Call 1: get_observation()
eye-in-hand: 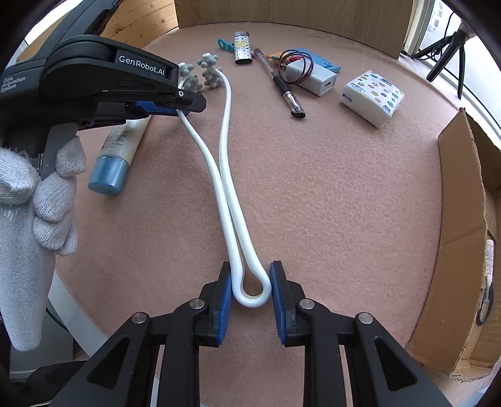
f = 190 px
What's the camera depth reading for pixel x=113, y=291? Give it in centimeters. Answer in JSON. {"estimate_cm": 14.2}
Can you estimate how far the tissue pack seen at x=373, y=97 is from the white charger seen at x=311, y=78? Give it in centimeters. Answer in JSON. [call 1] {"estimate_cm": 6.8}
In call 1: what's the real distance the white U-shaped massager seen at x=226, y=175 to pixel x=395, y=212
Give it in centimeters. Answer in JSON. {"estimate_cm": 15.2}
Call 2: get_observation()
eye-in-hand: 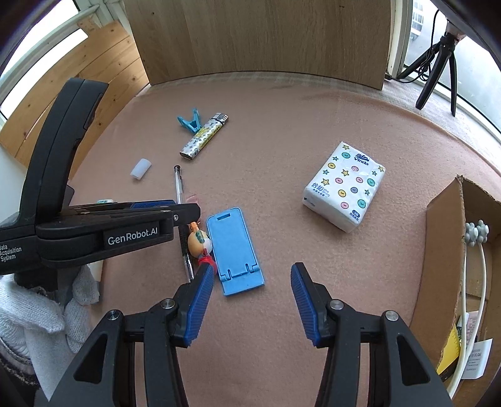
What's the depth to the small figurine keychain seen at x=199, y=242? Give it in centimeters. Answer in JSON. {"estimate_cm": 15.9}
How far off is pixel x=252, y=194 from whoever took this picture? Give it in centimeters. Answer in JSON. {"estimate_cm": 19.1}
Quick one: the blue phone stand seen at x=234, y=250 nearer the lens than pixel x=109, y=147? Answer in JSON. {"estimate": true}
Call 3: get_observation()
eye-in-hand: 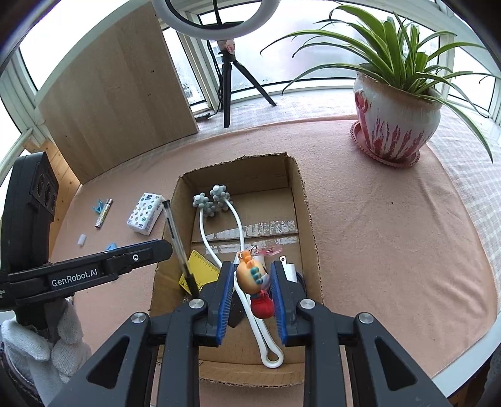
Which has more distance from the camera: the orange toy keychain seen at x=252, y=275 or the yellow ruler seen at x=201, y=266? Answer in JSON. {"estimate": "yellow ruler"}
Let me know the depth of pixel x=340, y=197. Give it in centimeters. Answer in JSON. {"estimate_cm": 25.7}
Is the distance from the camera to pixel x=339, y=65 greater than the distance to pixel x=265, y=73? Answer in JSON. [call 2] {"estimate": false}
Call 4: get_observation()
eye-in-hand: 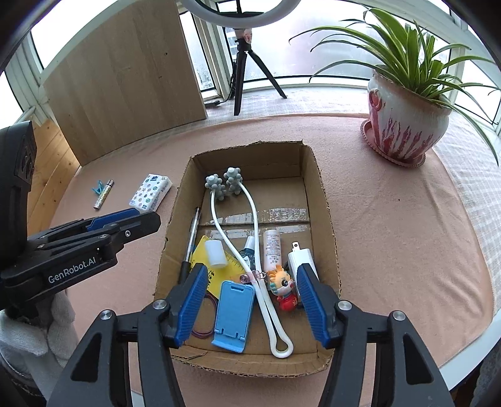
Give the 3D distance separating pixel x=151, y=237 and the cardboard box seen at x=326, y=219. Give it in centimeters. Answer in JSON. {"estimate_cm": 25.0}
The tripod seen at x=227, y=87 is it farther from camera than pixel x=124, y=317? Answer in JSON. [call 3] {"estimate": true}
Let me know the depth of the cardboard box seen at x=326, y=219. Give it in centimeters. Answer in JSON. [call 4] {"estimate_cm": 18.1}
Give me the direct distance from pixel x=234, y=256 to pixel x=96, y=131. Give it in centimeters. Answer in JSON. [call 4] {"estimate_cm": 58.7}
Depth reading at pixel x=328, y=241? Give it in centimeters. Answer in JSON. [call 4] {"estimate_cm": 17.3}
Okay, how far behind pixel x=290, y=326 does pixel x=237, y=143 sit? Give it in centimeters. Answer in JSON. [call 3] {"estimate_cm": 31.0}
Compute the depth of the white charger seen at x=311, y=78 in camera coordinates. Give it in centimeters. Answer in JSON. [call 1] {"estimate_cm": 16.1}
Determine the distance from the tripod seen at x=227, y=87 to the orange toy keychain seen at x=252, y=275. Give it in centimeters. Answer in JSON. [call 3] {"estimate_cm": 41.7}
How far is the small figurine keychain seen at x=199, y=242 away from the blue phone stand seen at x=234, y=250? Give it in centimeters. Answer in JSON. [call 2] {"estimate_cm": 3.1}
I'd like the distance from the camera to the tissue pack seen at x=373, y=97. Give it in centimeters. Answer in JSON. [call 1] {"estimate_cm": 14.2}
